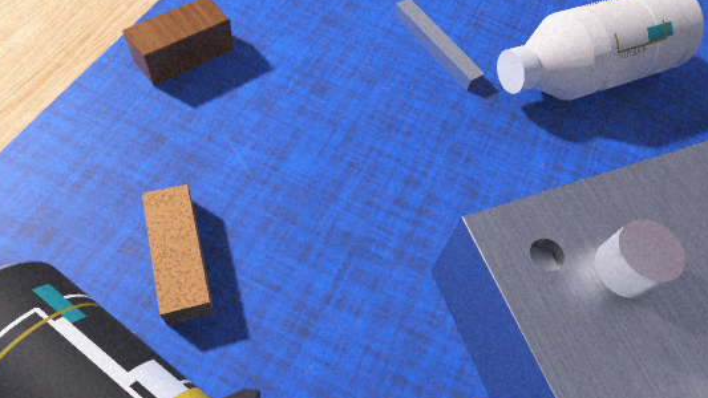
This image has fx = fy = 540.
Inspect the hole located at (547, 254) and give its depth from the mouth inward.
approx. 0.9 centimeters
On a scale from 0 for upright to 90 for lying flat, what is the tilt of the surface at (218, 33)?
approx. 1 degree
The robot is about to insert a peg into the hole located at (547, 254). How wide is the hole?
approx. 1.7 centimeters
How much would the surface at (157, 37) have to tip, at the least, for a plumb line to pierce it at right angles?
approx. 0 degrees
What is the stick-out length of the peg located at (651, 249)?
approx. 2.2 centimeters
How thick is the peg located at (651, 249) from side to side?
approx. 3.1 centimeters
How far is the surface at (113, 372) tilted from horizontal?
approx. 30 degrees
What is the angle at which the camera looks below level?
approx. 60 degrees
